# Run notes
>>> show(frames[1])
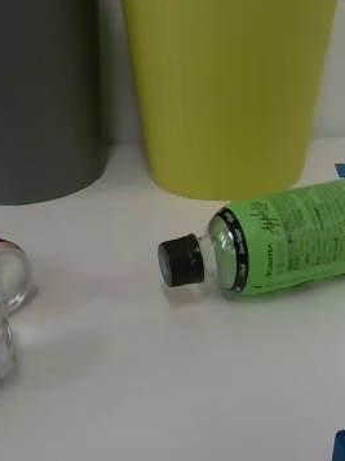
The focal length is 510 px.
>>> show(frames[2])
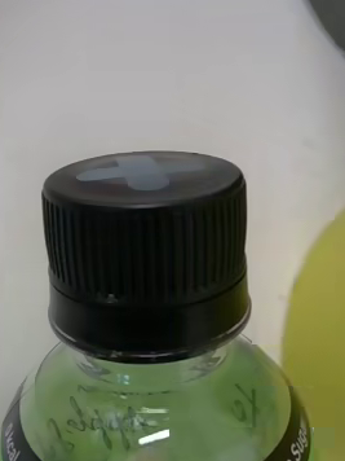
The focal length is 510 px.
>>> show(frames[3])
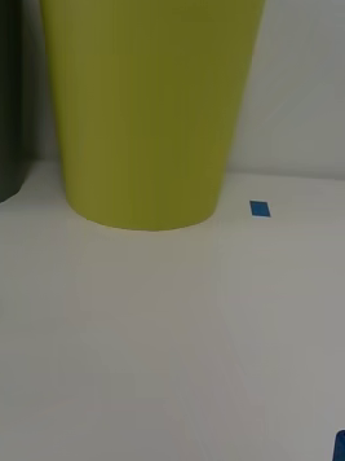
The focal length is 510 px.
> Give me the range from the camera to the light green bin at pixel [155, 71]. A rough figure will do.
The image puts the light green bin at pixel [155, 71] at a depth of 403 millimetres.
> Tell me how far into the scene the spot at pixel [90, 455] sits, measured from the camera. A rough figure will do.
Seen from the camera, the spot at pixel [90, 455] lies at a depth of 246 millimetres.
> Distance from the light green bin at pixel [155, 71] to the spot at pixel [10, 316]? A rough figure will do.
distance from the spot at pixel [10, 316] to the light green bin at pixel [155, 71] is roughly 212 millimetres
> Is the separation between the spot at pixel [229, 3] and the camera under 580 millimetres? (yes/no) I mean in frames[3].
Yes
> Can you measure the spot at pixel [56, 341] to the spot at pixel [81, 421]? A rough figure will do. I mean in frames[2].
The Euclidean distance from the spot at pixel [56, 341] to the spot at pixel [81, 421] measures 93 millimetres.
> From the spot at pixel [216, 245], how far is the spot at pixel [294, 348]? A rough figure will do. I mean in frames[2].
Measured in 3D, the distance from the spot at pixel [216, 245] to the spot at pixel [294, 348] is 157 millimetres.
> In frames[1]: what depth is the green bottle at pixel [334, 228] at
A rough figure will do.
The image puts the green bottle at pixel [334, 228] at a depth of 324 millimetres.
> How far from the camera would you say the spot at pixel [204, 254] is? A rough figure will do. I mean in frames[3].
The depth of the spot at pixel [204, 254] is 446 millimetres.
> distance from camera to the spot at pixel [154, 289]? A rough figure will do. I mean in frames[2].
The spot at pixel [154, 289] has a depth from the camera of 80 millimetres.
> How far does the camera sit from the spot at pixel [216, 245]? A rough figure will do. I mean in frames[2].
From the lens, the spot at pixel [216, 245] is about 83 millimetres away.
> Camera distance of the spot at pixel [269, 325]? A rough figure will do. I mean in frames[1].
The distance between the lens and the spot at pixel [269, 325] is 319 millimetres.
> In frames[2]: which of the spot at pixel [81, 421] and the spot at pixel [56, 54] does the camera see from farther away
Checking the spot at pixel [81, 421] against the spot at pixel [56, 54], the farther from the camera turns out to be the spot at pixel [56, 54].
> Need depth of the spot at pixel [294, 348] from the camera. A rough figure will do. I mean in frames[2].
The spot at pixel [294, 348] is at a depth of 224 millimetres.
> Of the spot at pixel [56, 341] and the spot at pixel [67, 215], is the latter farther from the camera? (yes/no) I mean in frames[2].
No
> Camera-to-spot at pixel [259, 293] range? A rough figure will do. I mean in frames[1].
The spot at pixel [259, 293] is at a depth of 332 millimetres.
